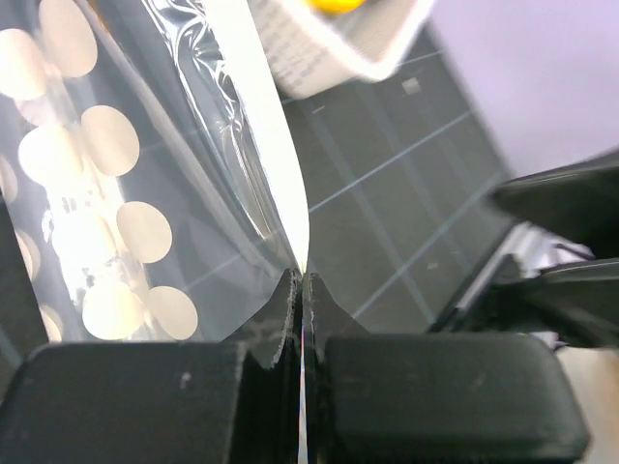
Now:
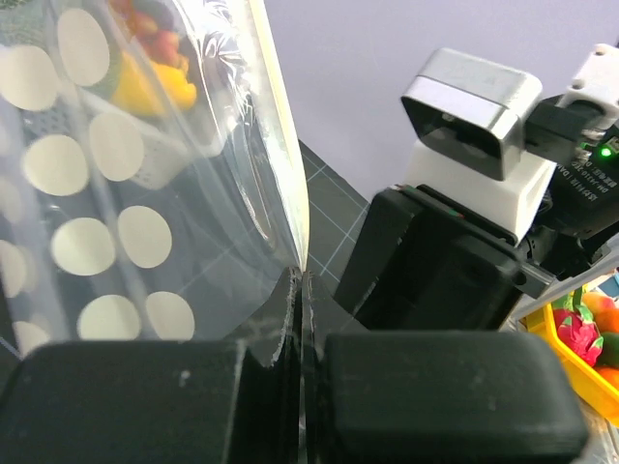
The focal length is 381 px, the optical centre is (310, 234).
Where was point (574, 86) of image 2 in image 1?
out of view
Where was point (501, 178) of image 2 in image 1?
out of view
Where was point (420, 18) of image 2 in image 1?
out of view
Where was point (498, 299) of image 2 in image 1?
moved
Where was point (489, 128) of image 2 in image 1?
out of view
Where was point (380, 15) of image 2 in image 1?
out of view
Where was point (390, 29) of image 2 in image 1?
out of view
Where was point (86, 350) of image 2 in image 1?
on the gripper
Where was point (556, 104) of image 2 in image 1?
out of view
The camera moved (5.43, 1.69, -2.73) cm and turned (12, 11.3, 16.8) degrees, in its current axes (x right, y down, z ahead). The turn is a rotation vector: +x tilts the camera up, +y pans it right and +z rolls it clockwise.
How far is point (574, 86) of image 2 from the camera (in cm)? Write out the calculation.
Same point in image 1: out of view, so can't triangulate
Depth by eye: about 12.0 cm
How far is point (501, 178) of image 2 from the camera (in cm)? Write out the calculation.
Same point in image 1: out of view, so can't triangulate
Depth by eye: about 14.0 cm
